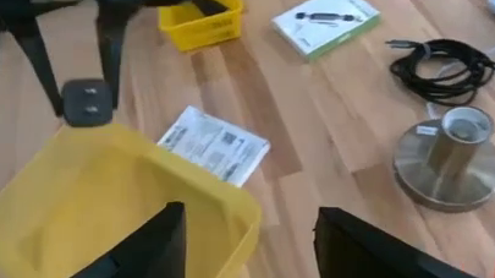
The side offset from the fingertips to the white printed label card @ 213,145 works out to 1.7 centimeters left.
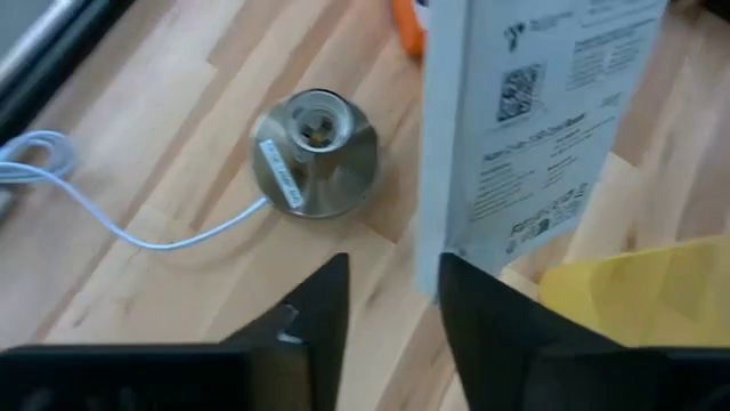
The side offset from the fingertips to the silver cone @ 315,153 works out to 4.1 centimeters left.
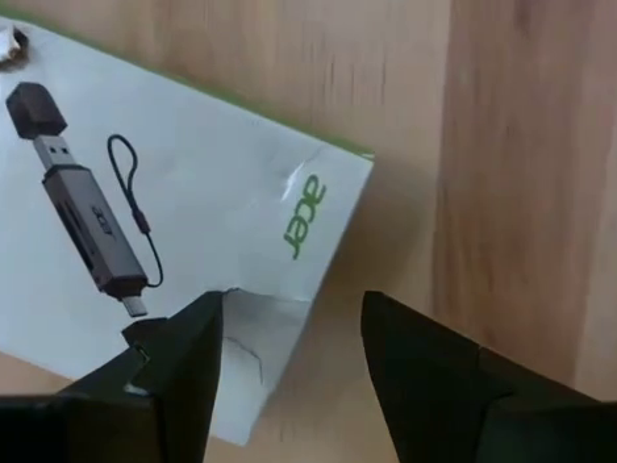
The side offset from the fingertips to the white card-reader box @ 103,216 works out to 5.0 centimeters left.
